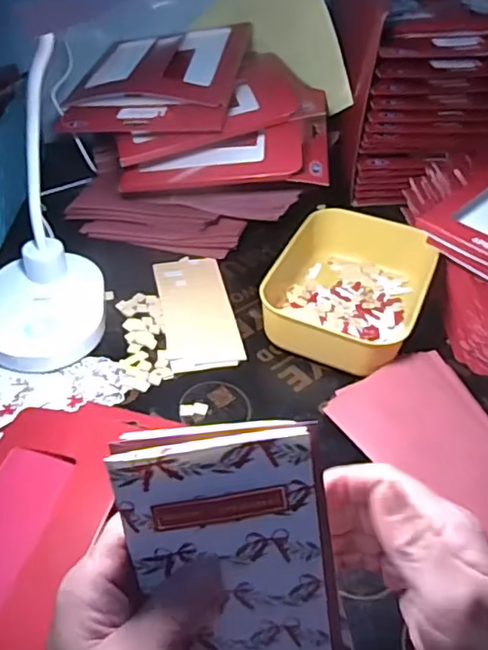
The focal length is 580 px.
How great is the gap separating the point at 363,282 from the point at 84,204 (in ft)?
1.153

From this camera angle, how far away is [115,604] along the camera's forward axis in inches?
9.84

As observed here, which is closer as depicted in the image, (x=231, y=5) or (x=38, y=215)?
(x=38, y=215)

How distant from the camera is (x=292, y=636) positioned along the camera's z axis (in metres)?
0.287

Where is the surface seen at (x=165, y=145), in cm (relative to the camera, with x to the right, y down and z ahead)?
(-9.3, -20.7, 66.2)

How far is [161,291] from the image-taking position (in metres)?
0.618

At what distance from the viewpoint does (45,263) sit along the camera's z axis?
1.931 feet

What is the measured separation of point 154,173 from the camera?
677 mm

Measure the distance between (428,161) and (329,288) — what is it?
22.0 centimetres

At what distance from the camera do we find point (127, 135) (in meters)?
0.661

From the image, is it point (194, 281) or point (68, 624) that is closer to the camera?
point (68, 624)

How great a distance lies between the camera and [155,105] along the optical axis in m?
0.658

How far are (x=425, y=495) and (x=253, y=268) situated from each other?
41.0cm

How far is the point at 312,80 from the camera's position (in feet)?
2.544

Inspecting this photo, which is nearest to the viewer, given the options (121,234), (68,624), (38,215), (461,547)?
(68,624)

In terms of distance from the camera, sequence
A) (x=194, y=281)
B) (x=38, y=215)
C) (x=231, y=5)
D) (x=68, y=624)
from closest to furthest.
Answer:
(x=68, y=624) < (x=38, y=215) < (x=194, y=281) < (x=231, y=5)

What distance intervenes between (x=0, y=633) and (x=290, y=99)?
0.576 metres

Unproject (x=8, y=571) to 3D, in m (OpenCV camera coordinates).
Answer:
(-0.158, 0.164, 0.381)

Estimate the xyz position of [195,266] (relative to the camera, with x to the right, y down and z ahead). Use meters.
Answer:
(-0.057, -0.068, 0.657)

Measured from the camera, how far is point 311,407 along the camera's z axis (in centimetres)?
53.1

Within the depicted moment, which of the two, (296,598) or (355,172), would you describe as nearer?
(296,598)

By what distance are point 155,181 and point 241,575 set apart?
0.508 m

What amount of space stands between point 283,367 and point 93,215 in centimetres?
32.3
